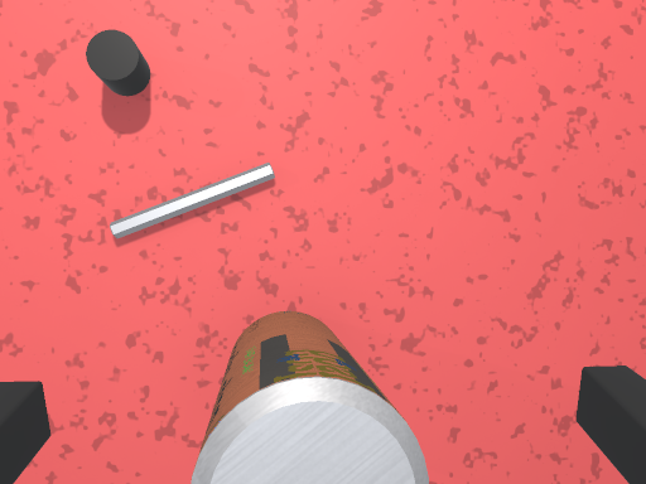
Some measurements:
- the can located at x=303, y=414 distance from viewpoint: 11.1 centimetres
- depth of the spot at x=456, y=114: 25.5 centimetres
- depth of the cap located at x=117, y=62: 21.5 centimetres
